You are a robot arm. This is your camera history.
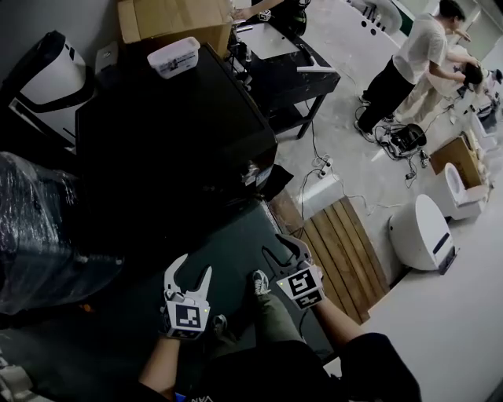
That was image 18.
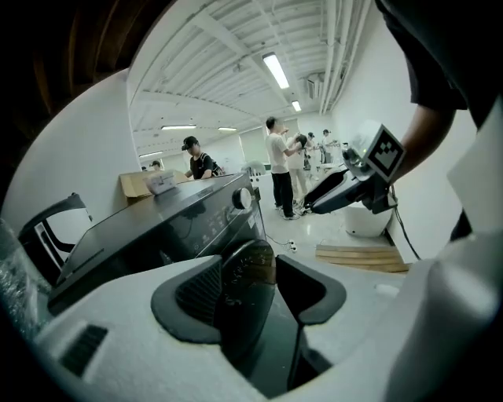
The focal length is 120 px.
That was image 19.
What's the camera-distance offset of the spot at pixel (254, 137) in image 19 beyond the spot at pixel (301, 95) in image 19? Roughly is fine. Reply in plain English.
Estimated 8 ft.

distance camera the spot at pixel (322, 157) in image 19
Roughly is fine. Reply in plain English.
The depth is 13 ft.

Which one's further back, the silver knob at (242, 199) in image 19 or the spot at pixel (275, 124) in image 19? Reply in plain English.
The spot at pixel (275, 124) in image 19 is the farther one.

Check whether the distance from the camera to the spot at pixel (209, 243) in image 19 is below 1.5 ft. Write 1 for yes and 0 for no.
1

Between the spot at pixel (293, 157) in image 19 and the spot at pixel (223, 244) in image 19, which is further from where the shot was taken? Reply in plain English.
The spot at pixel (293, 157) in image 19 lies farther out.

